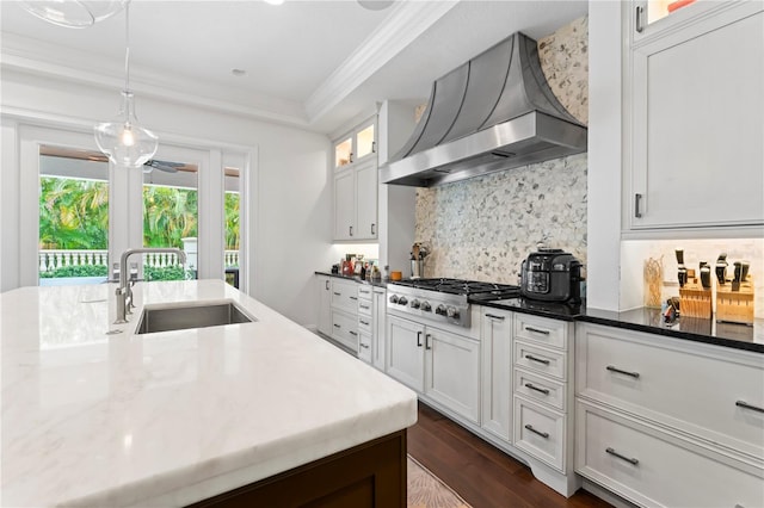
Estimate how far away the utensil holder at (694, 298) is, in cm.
168.5
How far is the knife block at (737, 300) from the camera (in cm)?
158.1
